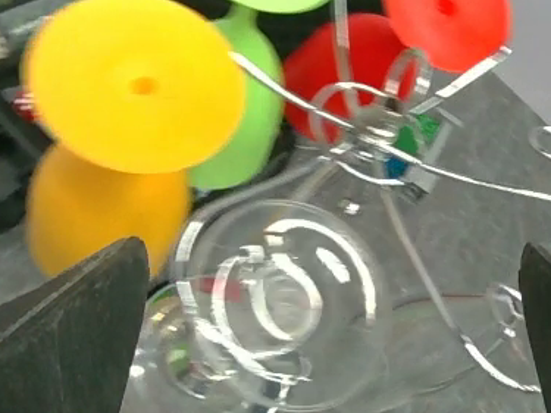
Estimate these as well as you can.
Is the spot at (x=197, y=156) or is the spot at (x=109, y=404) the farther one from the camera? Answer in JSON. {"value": "spot at (x=197, y=156)"}
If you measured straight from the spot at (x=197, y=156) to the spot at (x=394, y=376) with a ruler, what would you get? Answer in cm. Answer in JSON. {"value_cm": 42.0}
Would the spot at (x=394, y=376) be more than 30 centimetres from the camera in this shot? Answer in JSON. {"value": true}
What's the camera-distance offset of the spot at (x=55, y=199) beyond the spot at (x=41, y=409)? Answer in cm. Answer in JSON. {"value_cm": 20.1}
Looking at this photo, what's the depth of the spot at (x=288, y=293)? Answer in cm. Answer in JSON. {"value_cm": 21.2}
